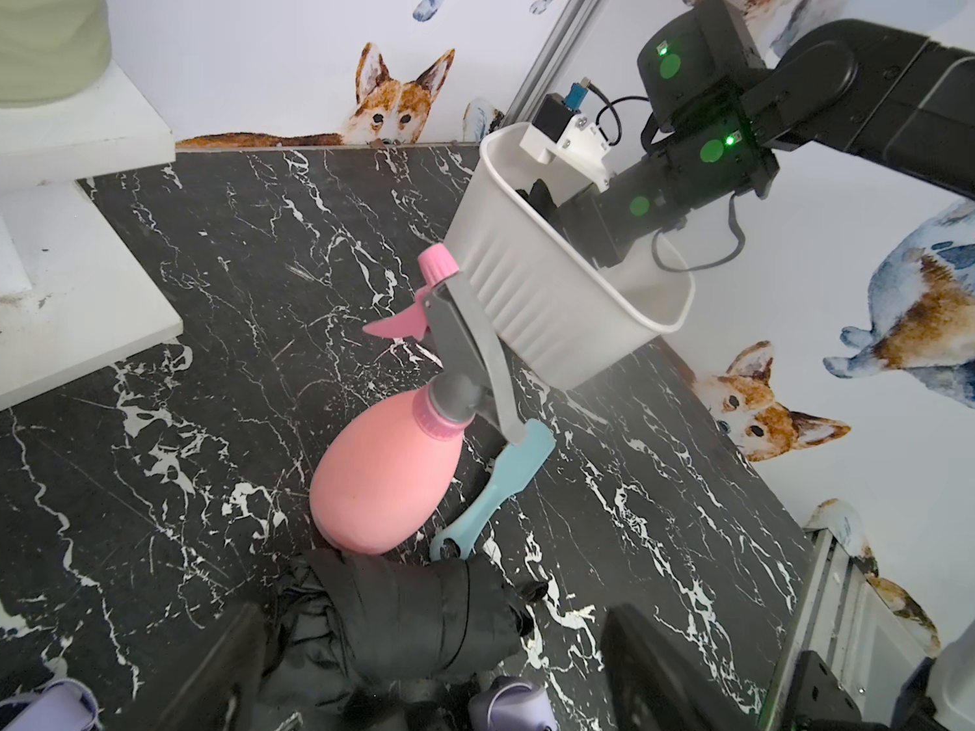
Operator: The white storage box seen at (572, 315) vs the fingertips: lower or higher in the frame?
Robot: higher
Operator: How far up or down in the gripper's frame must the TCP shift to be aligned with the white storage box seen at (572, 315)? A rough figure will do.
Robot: 4 cm down
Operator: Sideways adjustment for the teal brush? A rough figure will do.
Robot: 8 cm to the right
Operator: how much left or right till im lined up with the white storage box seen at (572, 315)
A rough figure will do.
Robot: 13 cm to the right
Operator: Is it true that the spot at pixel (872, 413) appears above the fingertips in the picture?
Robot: yes
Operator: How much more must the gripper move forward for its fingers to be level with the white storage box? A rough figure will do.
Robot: approx. 32 cm
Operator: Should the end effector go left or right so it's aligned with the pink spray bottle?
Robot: left
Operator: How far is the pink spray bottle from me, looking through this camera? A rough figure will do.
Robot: approx. 24 cm
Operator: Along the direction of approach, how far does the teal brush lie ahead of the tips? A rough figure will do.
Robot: approx. 26 cm
